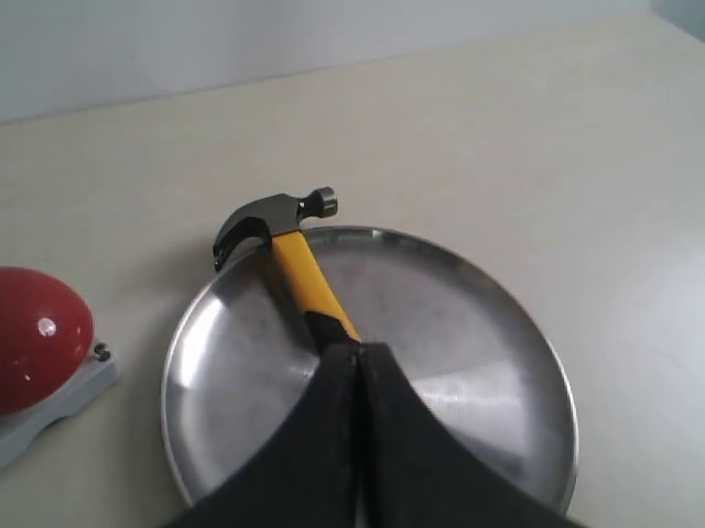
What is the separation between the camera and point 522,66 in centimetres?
73.0

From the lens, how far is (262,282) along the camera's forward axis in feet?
1.352

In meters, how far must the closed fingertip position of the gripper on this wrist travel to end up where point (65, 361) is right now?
0.246

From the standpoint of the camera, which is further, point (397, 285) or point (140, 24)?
point (140, 24)

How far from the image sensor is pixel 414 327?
0.409 meters

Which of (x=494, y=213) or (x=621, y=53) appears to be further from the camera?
(x=621, y=53)

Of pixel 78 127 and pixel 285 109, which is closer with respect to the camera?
pixel 78 127

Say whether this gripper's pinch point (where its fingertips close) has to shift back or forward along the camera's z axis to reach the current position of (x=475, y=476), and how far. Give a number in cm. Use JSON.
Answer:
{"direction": "back", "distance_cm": 5.1}

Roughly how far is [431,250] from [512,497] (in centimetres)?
39.8

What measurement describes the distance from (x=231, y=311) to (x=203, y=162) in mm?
176

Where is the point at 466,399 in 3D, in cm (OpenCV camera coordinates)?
(7.9, 11.0, 37.4)

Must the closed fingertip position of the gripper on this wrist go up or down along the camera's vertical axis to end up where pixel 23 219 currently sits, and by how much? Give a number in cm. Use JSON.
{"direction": "up", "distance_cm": 4.8}

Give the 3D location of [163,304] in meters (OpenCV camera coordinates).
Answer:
(-0.135, 0.046, 0.391)

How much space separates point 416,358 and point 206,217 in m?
0.209

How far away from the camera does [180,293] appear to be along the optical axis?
1.312ft

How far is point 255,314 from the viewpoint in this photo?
1.288ft

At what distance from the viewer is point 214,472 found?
0.316m

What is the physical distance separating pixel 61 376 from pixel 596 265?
0.422m

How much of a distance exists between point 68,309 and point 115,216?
139 mm

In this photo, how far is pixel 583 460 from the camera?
14.07 inches

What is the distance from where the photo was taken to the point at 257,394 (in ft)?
1.154

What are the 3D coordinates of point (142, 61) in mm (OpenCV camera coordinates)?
(-197, -169, 515)

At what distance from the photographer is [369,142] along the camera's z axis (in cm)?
56.5

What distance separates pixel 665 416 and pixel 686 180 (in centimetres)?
31.4

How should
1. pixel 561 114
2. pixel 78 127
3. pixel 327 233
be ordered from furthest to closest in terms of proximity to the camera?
pixel 561 114
pixel 78 127
pixel 327 233

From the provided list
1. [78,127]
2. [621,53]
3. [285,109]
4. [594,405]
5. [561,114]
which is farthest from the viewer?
[621,53]

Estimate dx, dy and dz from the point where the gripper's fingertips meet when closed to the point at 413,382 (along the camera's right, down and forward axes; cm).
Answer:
(4.2, 6.7, 25.8)
